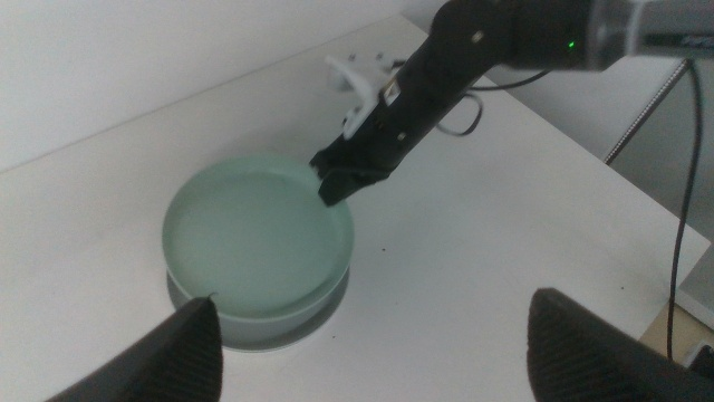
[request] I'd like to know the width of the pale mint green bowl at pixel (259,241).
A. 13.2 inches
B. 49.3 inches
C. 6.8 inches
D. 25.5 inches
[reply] C.
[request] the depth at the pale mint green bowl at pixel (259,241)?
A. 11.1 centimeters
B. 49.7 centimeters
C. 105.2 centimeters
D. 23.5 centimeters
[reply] B.
